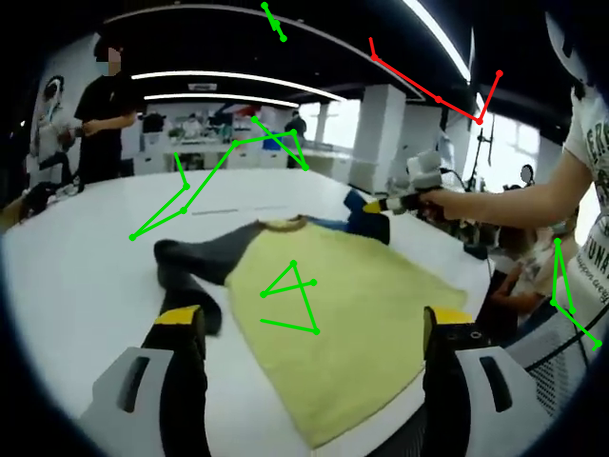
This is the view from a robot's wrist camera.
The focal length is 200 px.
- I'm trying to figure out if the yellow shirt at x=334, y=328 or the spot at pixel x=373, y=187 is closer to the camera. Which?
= yellow shirt at x=334, y=328
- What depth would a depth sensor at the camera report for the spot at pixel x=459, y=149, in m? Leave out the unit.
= 3.54
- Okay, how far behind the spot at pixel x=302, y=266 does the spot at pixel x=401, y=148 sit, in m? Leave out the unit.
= 4.40
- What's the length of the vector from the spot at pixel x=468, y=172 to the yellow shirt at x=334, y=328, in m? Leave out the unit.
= 4.87
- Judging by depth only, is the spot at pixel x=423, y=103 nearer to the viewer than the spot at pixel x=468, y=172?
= Nope.
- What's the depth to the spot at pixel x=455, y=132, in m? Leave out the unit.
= 3.53
